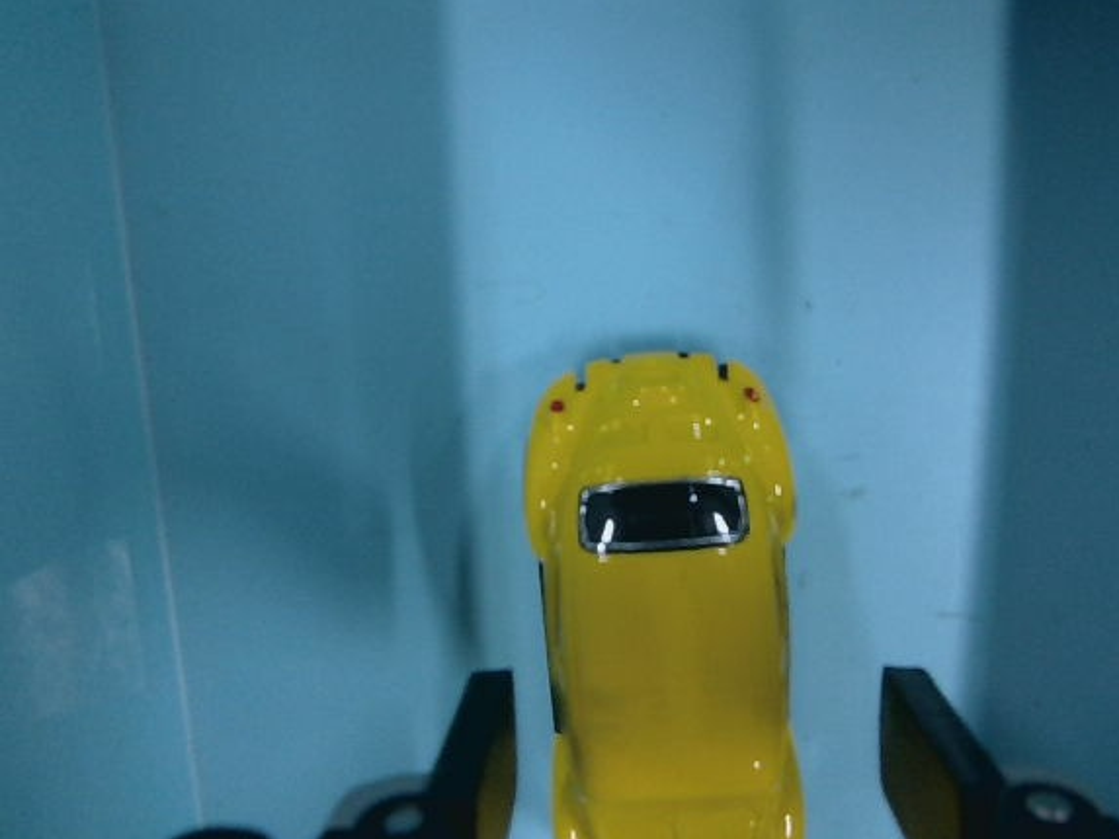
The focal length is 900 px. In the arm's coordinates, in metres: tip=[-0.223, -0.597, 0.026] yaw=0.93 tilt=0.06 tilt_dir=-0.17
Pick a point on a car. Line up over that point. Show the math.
Car: at (657, 465)
Going straight down, the gripper lands at: (697, 719)
Gap right in the image ≈ -0.007 m
Gap up in the image ≈ 0.048 m
Image right, in the arm's axes = (cos(yaw), sin(yaw)) = (cos(0.93), sin(0.93)) = (0.598, 0.802)
Image up, in the arm's axes = (-sin(yaw), cos(yaw)) = (-0.802, 0.598)
Move = gap right × image right + gap up × image up = -0.007 × (0.598, 0.802) + 0.048 × (-0.802, 0.598) = (-0.043, 0.023) m
Target = tip + move = (-0.223, -0.597) + (-0.043, 0.023) = (-0.266, -0.574) m
Length of the move = √((-0.043)² + 0.023²) = 0.049 m
Lined up to begin with (within 0.02 m)? 0.049 ≥ 0.02, so no
